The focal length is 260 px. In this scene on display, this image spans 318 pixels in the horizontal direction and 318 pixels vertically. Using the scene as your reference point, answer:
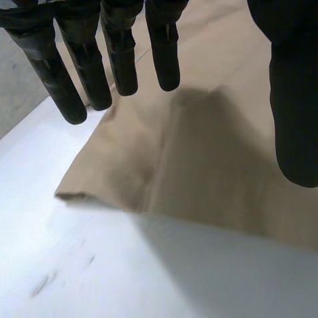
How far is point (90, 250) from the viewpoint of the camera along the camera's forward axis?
0.683 feet

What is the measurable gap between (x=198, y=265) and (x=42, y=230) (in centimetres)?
18.3

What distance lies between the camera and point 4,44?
0.610 meters

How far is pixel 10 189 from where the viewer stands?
1.296 ft

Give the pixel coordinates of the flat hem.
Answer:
(106, 198)

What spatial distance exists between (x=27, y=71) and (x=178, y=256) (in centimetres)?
65.4

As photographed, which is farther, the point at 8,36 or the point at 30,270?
the point at 8,36

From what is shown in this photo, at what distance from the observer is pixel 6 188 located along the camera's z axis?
16.06 inches

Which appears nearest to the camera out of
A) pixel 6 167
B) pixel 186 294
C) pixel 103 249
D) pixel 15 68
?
pixel 186 294

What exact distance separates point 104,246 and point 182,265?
0.071 meters

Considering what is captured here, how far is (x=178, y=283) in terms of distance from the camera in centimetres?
15.5

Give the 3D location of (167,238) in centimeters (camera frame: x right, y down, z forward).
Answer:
(0.6, 5.5, 18.0)

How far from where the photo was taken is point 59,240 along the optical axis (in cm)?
24.1

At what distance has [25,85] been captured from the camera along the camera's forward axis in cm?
66.0

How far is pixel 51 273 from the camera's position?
21.6 centimetres

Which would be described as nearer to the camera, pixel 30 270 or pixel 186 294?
pixel 186 294

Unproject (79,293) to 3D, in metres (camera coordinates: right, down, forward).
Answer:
(-0.057, 0.096, 0.185)

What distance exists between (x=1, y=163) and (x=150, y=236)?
1.487ft
